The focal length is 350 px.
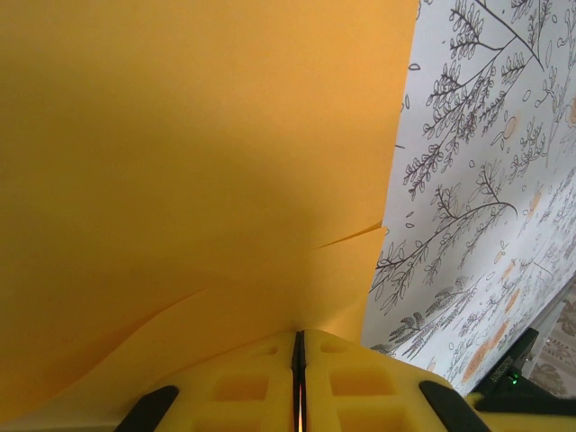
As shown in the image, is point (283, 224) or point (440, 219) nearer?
point (283, 224)

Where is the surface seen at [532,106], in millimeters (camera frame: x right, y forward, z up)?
(100, 144, 46)

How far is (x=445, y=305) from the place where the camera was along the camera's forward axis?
0.168m

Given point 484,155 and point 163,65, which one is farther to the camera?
point 484,155

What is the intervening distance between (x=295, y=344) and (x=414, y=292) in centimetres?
7.3

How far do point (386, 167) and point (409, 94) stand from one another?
0.061 ft

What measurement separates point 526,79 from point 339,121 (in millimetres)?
101

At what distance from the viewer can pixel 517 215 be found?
0.192 metres

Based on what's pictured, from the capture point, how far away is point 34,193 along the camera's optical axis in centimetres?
4.3

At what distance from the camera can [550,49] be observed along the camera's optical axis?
133 millimetres

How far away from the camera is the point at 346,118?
74 millimetres

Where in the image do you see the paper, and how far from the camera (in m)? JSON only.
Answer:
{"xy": [199, 162], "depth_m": 0.056}

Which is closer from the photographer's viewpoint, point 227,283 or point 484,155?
point 227,283

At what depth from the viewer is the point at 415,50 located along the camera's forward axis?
8.1 cm

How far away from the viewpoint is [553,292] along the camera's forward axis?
439 millimetres

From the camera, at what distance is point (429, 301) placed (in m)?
0.152

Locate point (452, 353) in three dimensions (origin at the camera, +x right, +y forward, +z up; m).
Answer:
(0.099, 0.213, -0.084)

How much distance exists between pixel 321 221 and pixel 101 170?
48 millimetres
